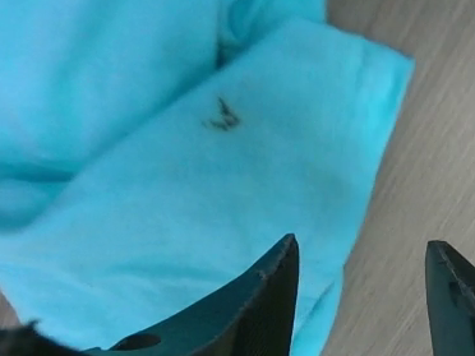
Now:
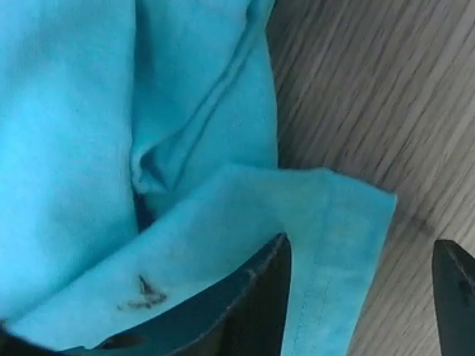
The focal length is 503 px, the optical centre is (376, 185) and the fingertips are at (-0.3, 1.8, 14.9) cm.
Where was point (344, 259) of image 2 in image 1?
[371, 112]
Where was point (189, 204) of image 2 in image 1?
[262, 46]
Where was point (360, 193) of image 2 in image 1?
[387, 57]
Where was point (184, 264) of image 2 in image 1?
[253, 94]
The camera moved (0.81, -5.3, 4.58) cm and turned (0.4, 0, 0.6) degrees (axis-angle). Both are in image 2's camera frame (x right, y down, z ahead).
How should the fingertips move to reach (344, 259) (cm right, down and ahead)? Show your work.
Match in image 1: (371, 112)
Lens distortion: small
With the camera's turn undone = (371, 112) rotated by (-0.4, 0, -0.6) degrees = (370, 116)
Shift in y = 116 - 259 = -143 px
Pixels from centre = 116 - 185 = -69 px
Depth = (focal length · move down - pixels from centre · move ahead) / shift = (503 · (-5.3) - (-69) · 4.58) / (-143) = (-2665.9 - (-316.02)) / (-143) = -2349.88 / (-143) = 16.4 cm
Right of the camera = (x - centre x) · depth / focal length = (344 - 376) · 16.4 / 503 = -1.0 cm
Down from the camera = (y - centre y) · depth / focal length = (259 - 185) · 16.4 / 503 = 2.4 cm
From the fingertips = (right, down, depth) - fingertips = (-1.0, 2.4, 16.4) - (-0.3, 1.8, 14.9) = (-0.7, 0.6, 1.5) cm
Between the fingers? maybe
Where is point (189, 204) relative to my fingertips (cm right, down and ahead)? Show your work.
Match in image 1: (262, 46)
Lens distortion: small
With the camera's turn undone = (262, 46) rotated by (-0.4, 0, -0.6) degrees = (261, 51)
Shift in y = 51 - 204 = -153 px
Pixels from centre = 51 - 185 = -134 px
Depth = (focal length · move down - pixels from centre · move ahead) / shift = (503 · (-5.3) - (-134) · 4.58) / (-153) = (-2665.9 - (-613.72)) / (-153) = -2052.18 / (-153) = 13.4 cm
Right of the camera = (x - centre x) · depth / focal length = (189 - 376) · 13.4 / 503 = -5.0 cm
Down from the camera = (y - centre y) · depth / focal length = (204 - 185) · 13.4 / 503 = 0.5 cm
From the fingertips = (right, down, depth) - fingertips = (-5.0, 0.5, 13.4) - (-0.3, 1.8, 14.9) = (-4.7, -1.3, -1.5) cm
Between the fingers? no
